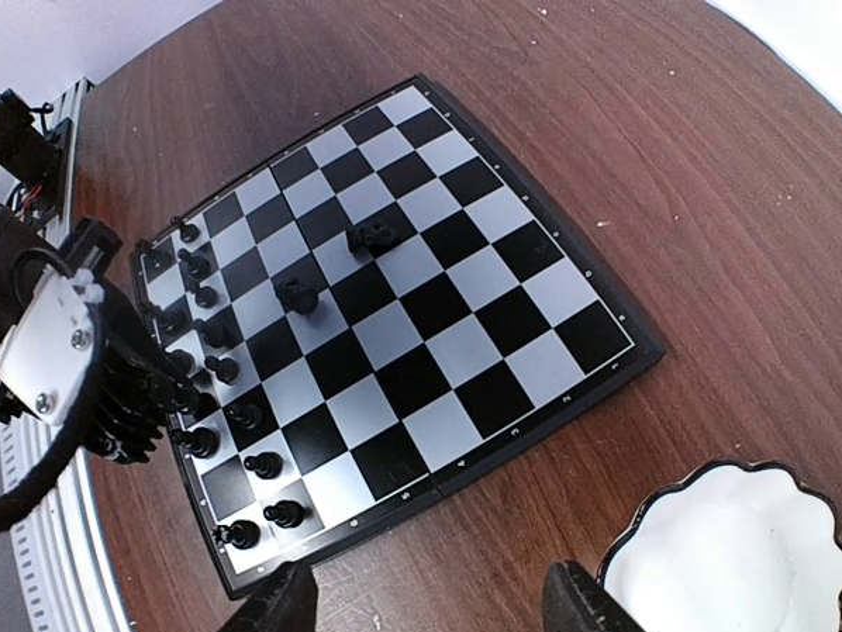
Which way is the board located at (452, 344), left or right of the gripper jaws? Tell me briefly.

Right, I think.

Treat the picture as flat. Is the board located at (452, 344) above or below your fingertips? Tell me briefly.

In the picture, the board located at (452, 344) is above the fingertips.

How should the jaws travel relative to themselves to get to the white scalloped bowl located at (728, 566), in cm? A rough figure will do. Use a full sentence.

Move 16 cm to the right, 10 cm down and 7 cm forward.

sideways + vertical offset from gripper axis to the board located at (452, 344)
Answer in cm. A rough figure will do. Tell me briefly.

Go 1 cm to the right and 2 cm down.

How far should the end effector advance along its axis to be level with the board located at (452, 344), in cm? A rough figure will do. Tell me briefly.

Around 17 cm to go.

